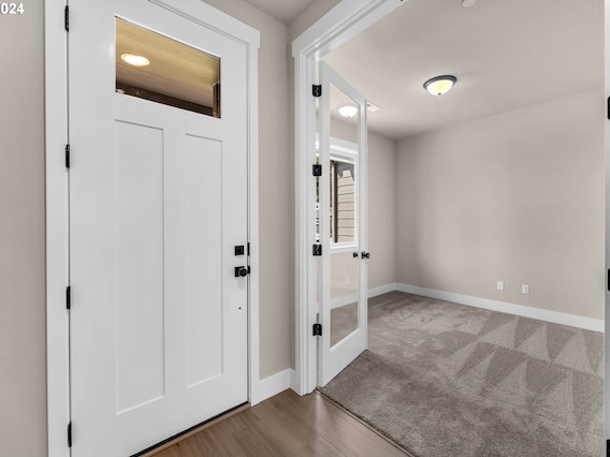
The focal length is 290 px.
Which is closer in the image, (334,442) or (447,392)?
(334,442)

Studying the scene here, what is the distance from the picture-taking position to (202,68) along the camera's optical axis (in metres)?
1.82

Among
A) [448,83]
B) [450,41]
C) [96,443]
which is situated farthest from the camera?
[448,83]

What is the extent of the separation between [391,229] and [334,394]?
3.67 metres

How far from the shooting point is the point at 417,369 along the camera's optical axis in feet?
7.81

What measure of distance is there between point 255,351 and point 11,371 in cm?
117

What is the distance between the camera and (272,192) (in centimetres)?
212

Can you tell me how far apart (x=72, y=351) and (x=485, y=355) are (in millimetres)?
3134

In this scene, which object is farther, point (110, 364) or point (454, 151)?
point (454, 151)

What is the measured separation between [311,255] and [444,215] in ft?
11.0

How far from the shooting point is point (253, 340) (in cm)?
198

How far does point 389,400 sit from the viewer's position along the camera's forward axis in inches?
77.6

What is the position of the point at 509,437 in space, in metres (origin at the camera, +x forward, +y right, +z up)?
(1.62, 1.20, -1.22)

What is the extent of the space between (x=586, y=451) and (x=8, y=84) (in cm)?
334

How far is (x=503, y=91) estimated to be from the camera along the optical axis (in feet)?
10.6

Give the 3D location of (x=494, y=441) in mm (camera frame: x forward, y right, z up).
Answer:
(1583, 1090, -1221)

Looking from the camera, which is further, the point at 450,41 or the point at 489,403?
the point at 450,41

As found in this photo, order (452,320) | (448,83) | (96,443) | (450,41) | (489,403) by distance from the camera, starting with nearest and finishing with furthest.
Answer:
(96,443)
(489,403)
(450,41)
(448,83)
(452,320)

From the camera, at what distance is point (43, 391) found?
1.33 m

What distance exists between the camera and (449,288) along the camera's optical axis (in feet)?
14.8

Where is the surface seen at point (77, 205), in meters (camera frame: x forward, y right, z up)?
(1.40, -1.06, 0.11)

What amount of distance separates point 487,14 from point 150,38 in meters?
2.28

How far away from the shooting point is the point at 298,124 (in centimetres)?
211
